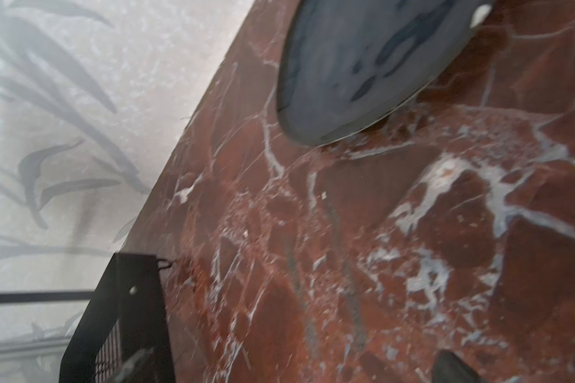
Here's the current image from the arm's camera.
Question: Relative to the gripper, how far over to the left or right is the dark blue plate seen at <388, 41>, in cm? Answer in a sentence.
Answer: To line the gripper up with the dark blue plate seen at <388, 41>, it needs to move 6.6 centimeters right.

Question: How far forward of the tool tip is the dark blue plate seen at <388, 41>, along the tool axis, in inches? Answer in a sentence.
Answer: Moving straight along its axis, the tool tip reaches the level of the dark blue plate seen at <388, 41> after 6.3 inches.

